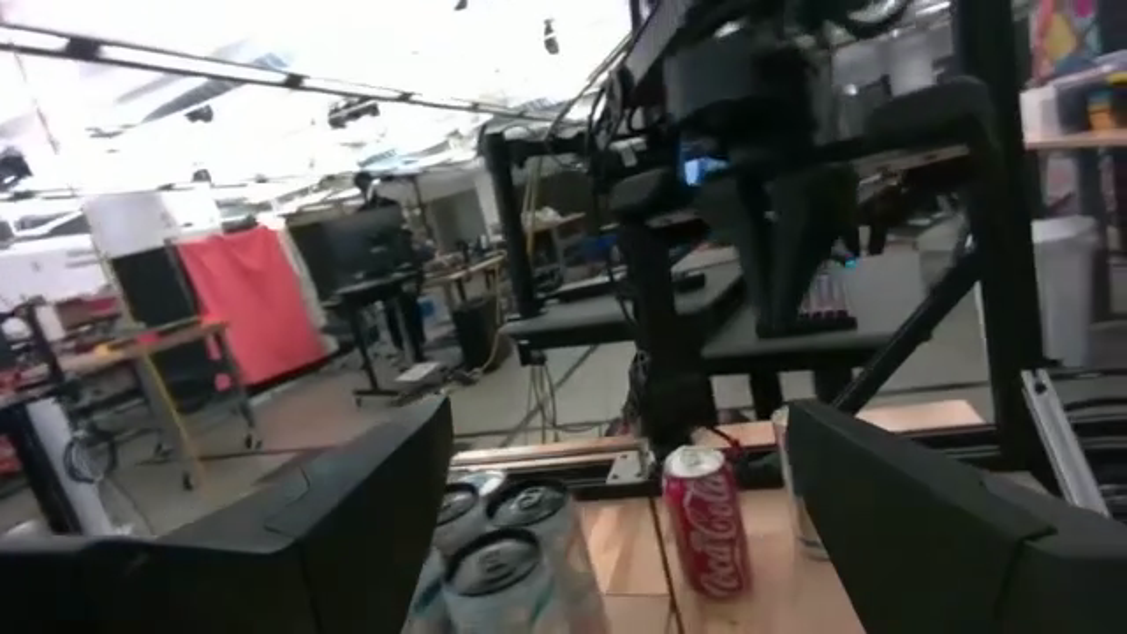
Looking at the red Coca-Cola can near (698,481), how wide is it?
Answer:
5.9 cm
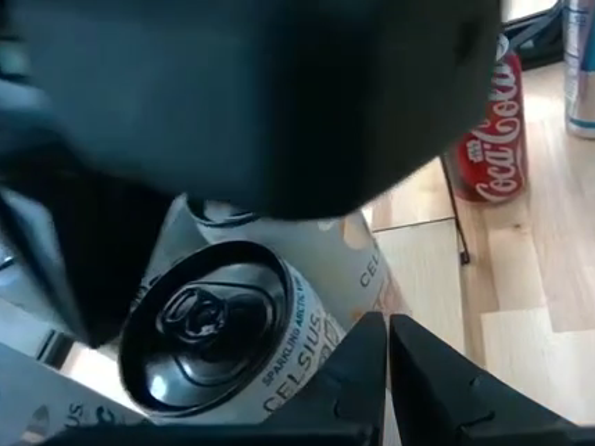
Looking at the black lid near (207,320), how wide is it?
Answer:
5.2 cm
